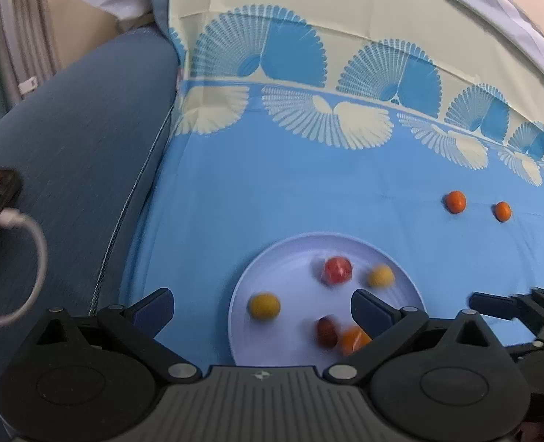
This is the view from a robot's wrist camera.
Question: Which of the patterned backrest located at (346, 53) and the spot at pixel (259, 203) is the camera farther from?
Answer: patterned backrest located at (346, 53)

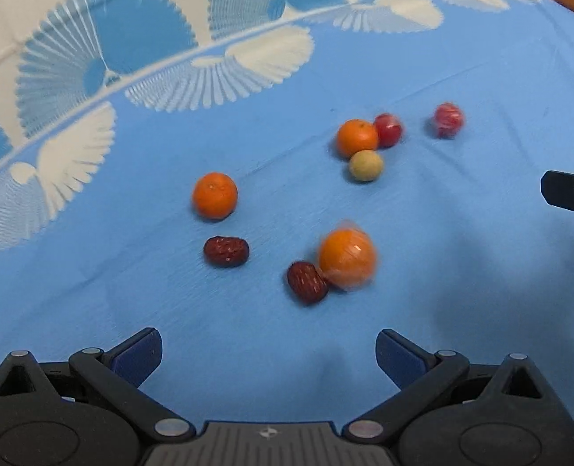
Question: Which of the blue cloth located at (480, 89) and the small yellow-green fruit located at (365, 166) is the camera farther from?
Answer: blue cloth

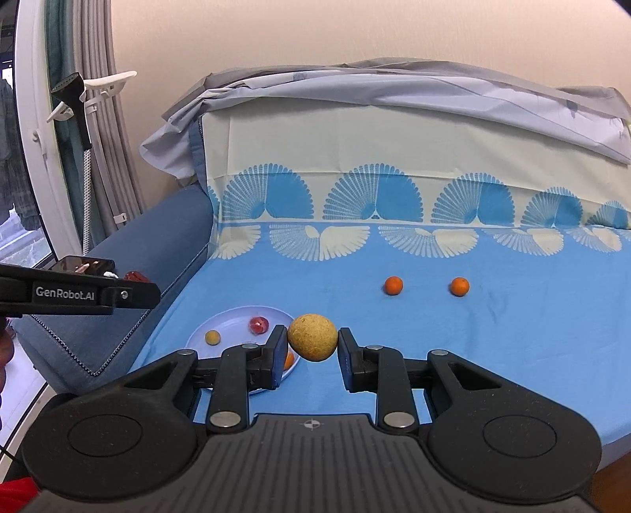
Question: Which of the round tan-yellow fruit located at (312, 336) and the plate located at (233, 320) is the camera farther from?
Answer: plate

